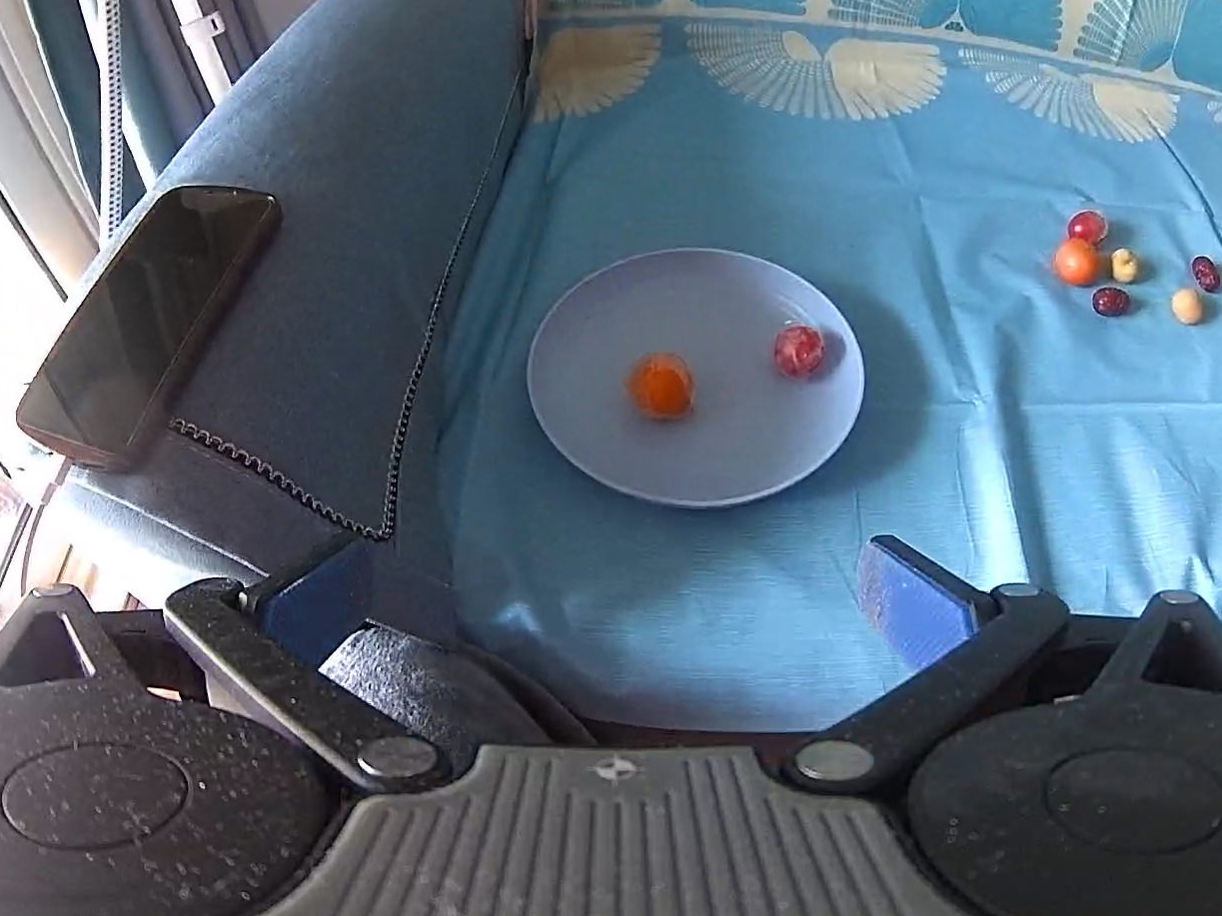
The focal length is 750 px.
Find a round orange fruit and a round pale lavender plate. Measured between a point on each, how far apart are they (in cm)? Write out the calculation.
Round orange fruit: pixel (660, 384), depth ~ 41.8 cm
Round pale lavender plate: pixel (633, 463), depth ~ 41.3 cm
Gap across the image ~ 4.7 cm
Depth gap = 41.8 - 41.3 = 0.5 cm
Total distance = sqrt(gap across the image**2 + depth gap**2) = sqrt(4.7**2 + 0.5**2) = 4.7 cm
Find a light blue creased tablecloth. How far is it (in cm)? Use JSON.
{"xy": [1043, 454], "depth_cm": 40.2}
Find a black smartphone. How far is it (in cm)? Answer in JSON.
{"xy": [149, 324], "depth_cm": 28.5}
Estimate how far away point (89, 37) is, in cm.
68.2
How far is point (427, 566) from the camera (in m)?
0.345
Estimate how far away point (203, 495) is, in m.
0.263
